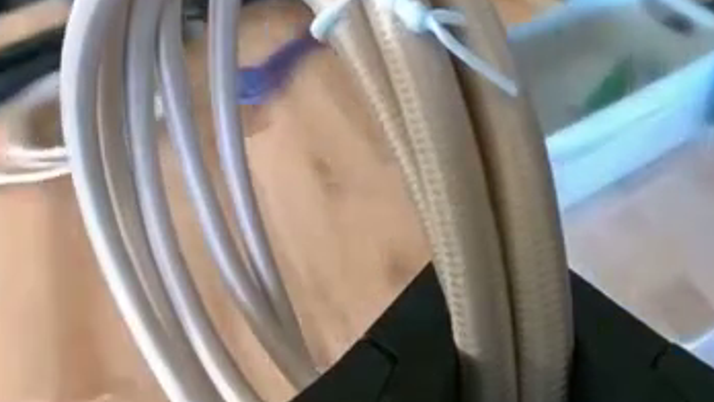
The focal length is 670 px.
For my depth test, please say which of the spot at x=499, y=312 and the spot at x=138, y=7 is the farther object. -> It would be the spot at x=138, y=7.
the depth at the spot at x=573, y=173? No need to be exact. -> It's about 42 cm away.
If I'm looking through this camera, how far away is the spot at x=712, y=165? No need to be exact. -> It's roughly 44 cm from the lens.
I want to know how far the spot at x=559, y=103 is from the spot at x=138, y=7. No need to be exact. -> roughly 42 cm
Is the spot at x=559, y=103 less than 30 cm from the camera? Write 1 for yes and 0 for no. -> 0
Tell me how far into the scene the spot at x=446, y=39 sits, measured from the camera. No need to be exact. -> 7 cm from the camera.
